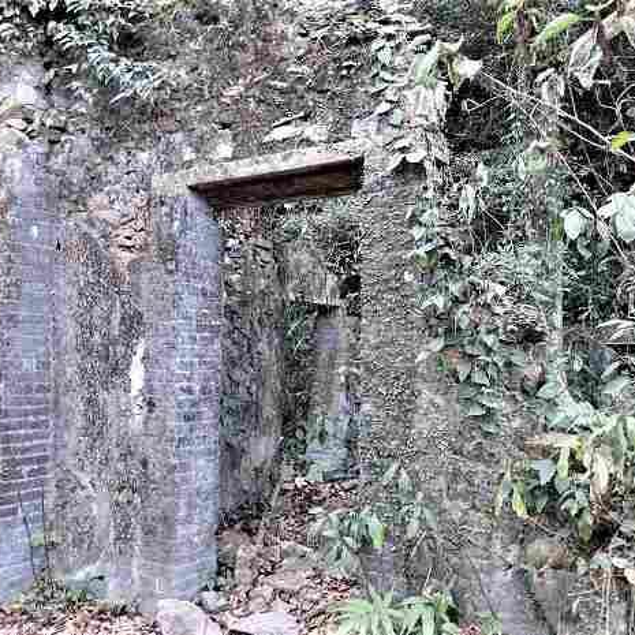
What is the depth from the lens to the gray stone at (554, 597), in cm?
275.2
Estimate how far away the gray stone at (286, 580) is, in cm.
393.8
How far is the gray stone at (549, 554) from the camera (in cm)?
279.7
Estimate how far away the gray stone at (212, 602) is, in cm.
370.1
